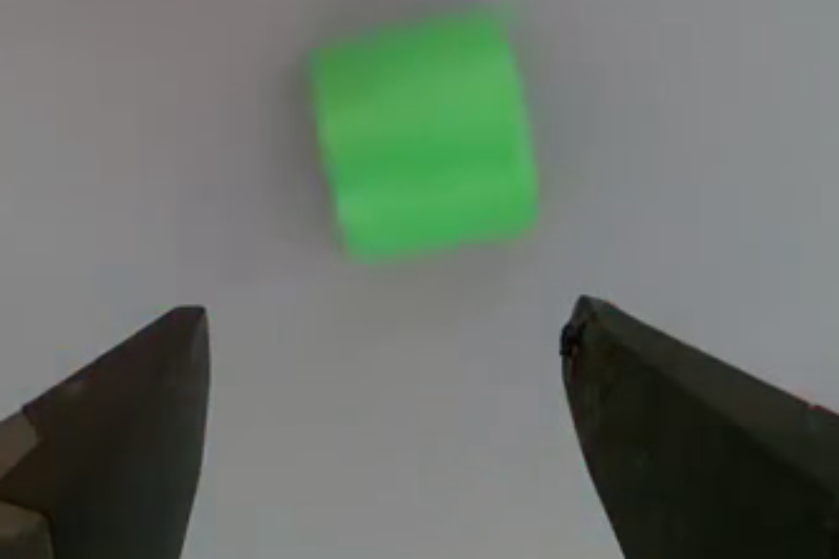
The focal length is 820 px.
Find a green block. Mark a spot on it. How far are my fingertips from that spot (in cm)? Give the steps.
Where the fingertips would meet: at (379, 344), depth ≈ 11.0 cm
Green block: at (424, 132), depth ≈ 13.4 cm
Forward = object depth - fingertip depth = 13.4 - 11.0 = 2.4 cm
Right of the fingertips ≈ 1.0 cm
Down from the fingertips ≈ -3.0 cm
Straight-line distance = sqrt(forward^2 + right^2 + down^2) = sqrt(2.4^2 + 1.0^2 + (-3.0)^2) = 4.0 cm
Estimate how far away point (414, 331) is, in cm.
16.9
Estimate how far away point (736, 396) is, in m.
0.074
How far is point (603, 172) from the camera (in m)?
0.157
